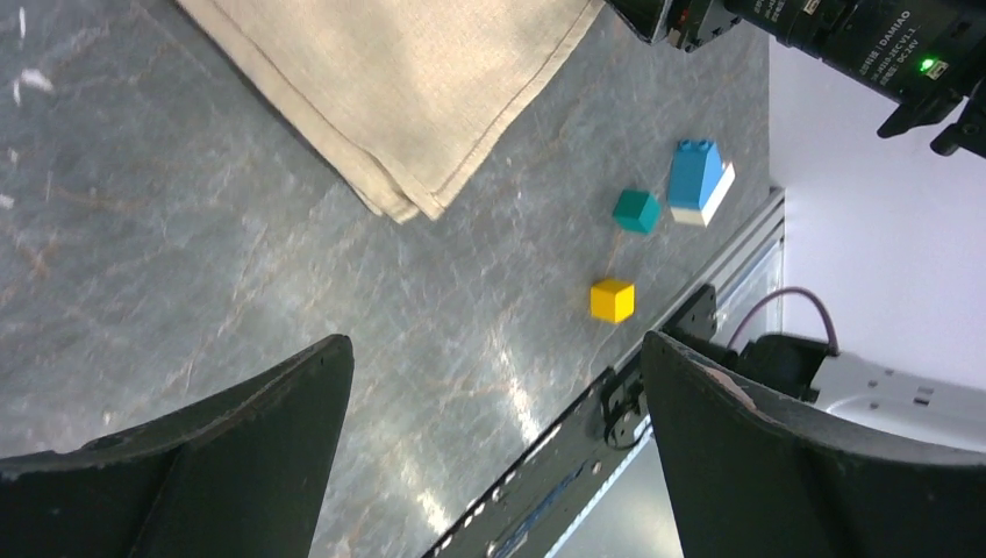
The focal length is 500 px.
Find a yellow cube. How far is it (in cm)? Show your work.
Location: (611, 293)
Opposite edges: (590, 301), (634, 301)
Span in pixels = 634 - 590 = 44 px
Actual span ≈ 3.5 cm
Depth = focal length * actual span / span in pixels = 500 * 3.5 / 44 = 39.8 cm
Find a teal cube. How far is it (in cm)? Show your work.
Location: (638, 208)
Opposite edges: (615, 205), (658, 216)
Span in pixels = sqrt((658 - 615)^2 + (216 - 205)^2) = 44 px
Actual span ≈ 3.5 cm
Depth = focal length * actual span / span in pixels = 500 * 3.5 / 44 = 39.8 cm
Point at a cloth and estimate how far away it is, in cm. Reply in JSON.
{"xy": [401, 80], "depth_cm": 25.6}
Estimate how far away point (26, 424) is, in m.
0.187
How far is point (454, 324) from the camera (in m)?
0.320
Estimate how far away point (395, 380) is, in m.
0.299
